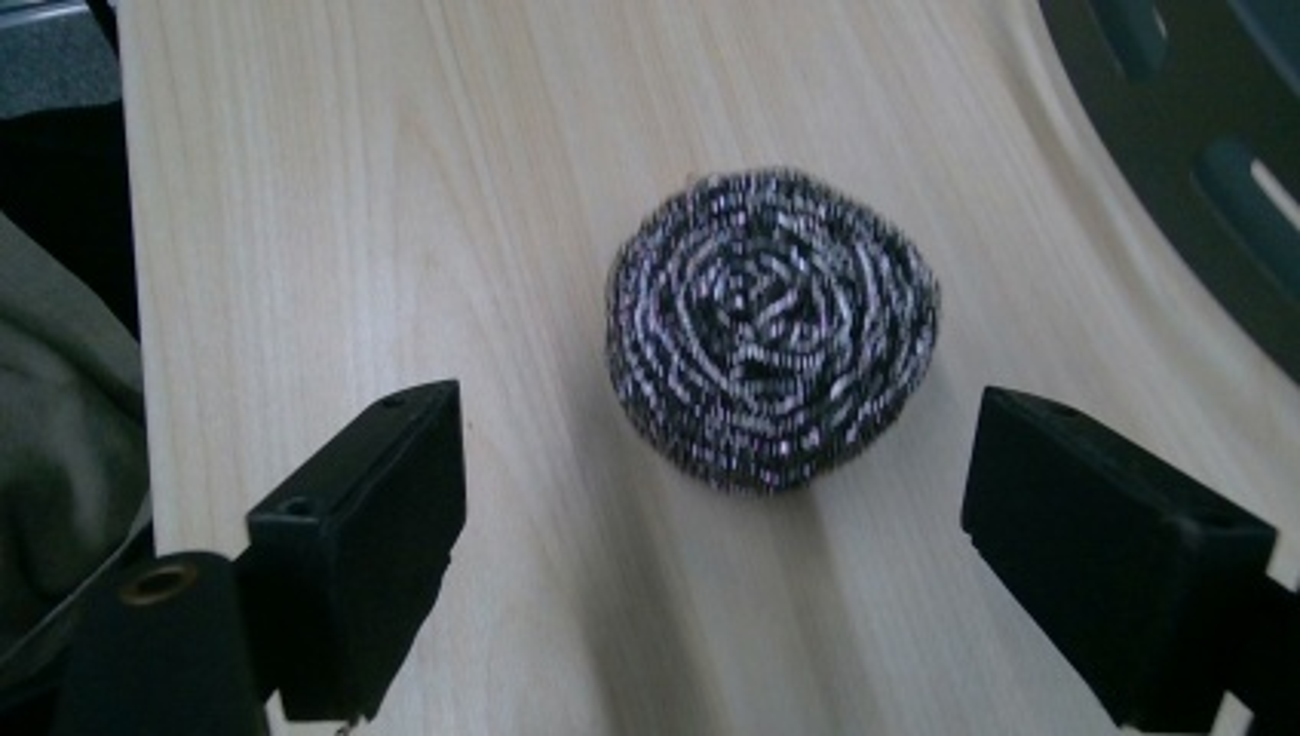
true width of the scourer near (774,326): 0.055 m
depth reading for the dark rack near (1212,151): 0.139 m
